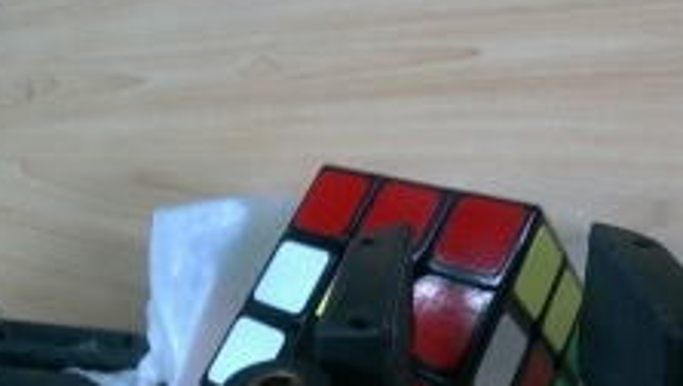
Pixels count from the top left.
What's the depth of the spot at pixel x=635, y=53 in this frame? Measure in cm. It's 19.6 centimeters away.
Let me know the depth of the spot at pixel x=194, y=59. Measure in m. Around 0.326 meters.
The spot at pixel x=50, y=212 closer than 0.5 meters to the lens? Yes.
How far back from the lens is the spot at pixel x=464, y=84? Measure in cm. Its depth is about 22.7 centimeters.
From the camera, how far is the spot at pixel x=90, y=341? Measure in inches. Around 6.3 inches.
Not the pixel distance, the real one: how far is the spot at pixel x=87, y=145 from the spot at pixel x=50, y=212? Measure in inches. Straight line: 1.4 inches.
